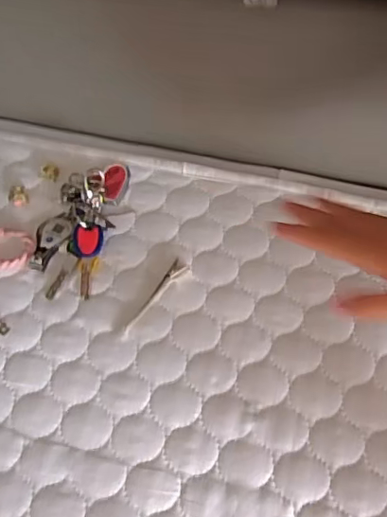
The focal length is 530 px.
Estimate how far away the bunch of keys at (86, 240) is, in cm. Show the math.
Edges: (117, 163), (49, 299)
Physical span: about 14.4 cm
Span in the image = sqrt((117 - 49)^2 + (299 - 163)^2) = 152 px
Depth = focal length * physical span / span in the image = 530 * 14.4 / 152 = 50.2 cm
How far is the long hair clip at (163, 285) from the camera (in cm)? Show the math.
Edges: (189, 265), (121, 335)
Physical span: about 8.7 cm
Span in the image = sqrt((189 - 121)^2 + (335 - 265)^2) = 98 px
Depth = focal length * physical span / span in the image = 530 * 8.7 / 98 = 47.1 cm
